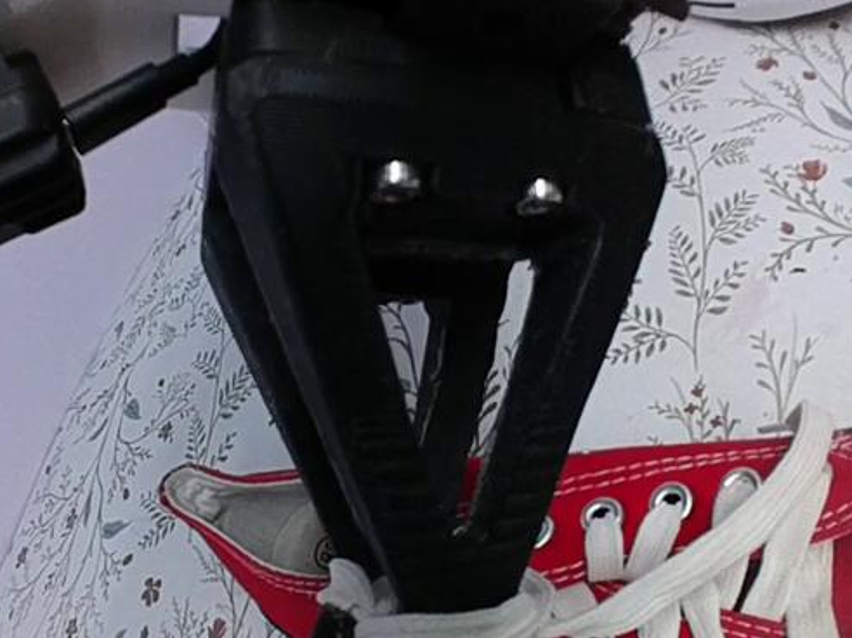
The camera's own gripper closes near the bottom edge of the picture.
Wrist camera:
What depth does the camera see the shoe near (826, 626) at in cm? Leave out the unit. Answer: 7.7
How far left or right should I steer the arm to line up with the shoe near (826, 626) in cm? Leave out the unit. Use signs: + is right. Answer: 8.5
